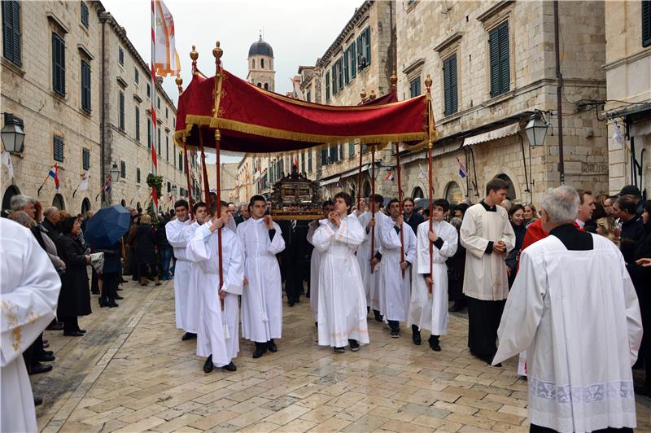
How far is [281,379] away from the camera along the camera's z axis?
4945mm

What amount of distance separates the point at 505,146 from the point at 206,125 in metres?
10.0

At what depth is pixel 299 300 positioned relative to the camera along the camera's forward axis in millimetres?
9641

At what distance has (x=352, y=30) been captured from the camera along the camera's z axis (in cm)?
2477

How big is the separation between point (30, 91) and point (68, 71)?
344cm

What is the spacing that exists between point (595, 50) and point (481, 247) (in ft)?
32.3

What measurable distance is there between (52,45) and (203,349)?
1391cm

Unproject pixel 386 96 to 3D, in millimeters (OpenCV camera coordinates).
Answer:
(942, -1864, 7320)

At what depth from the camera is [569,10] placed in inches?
475

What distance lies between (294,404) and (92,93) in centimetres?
1868

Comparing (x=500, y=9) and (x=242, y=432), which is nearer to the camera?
(x=242, y=432)

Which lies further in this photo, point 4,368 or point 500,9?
point 500,9

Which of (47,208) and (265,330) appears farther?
(47,208)

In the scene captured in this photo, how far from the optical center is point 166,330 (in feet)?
24.5

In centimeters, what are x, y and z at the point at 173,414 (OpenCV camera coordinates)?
(-132, 172, 409)

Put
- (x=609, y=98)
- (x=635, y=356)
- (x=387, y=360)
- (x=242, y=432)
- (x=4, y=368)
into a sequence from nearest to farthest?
(x=4, y=368), (x=635, y=356), (x=242, y=432), (x=387, y=360), (x=609, y=98)

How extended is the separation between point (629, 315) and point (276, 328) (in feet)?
13.1

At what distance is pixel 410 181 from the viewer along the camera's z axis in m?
19.6

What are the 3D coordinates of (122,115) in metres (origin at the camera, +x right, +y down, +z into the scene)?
(-9.92, -4.95, 23.03)

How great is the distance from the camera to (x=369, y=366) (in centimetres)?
534

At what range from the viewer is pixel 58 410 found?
13.9ft

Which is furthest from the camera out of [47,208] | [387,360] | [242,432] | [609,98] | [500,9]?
[500,9]

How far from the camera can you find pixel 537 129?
33.7 ft
